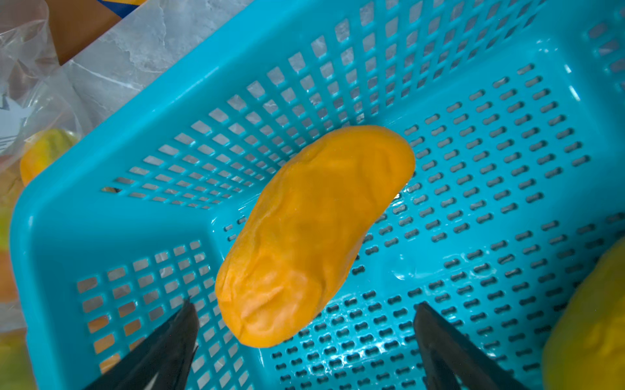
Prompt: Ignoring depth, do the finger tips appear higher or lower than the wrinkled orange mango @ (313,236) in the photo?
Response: Lower

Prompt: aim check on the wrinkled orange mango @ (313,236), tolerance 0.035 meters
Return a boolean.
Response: True

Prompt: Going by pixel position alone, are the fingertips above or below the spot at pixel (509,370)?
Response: Above

